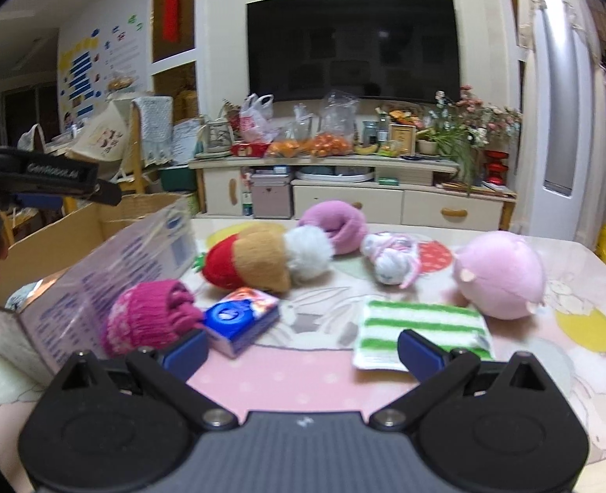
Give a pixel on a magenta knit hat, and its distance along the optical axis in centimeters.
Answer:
[150, 318], 20.8 centimeters

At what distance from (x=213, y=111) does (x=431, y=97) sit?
120.5cm

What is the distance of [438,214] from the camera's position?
124.6 centimetres

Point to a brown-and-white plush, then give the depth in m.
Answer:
(276,259), 0.296 m

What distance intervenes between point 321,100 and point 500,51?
1063 millimetres

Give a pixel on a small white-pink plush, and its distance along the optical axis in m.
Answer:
[391,259], 0.301 m

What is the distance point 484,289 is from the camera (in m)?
0.232

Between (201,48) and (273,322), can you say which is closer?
(273,322)

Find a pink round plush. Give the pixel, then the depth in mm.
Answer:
(500, 275), 220 mm

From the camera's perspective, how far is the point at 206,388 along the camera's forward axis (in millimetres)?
202

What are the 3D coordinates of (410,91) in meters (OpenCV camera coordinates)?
(0.534, -0.784, 1.246)

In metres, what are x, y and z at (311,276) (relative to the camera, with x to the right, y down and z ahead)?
(0.010, 0.034, 0.327)

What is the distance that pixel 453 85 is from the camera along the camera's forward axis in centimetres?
117.0

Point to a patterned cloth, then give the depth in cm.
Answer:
(307, 380), 21.0 cm

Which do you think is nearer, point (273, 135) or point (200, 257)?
point (200, 257)

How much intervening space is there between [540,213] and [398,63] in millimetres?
1003

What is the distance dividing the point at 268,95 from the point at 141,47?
1.159 m

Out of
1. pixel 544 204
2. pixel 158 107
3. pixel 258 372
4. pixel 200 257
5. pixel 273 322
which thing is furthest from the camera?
pixel 158 107

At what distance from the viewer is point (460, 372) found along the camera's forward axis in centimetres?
7.1

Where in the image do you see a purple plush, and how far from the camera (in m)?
[334, 226], 0.376 m

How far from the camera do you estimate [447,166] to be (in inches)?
46.54

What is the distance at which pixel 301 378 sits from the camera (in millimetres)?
212

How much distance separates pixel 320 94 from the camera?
1.354m
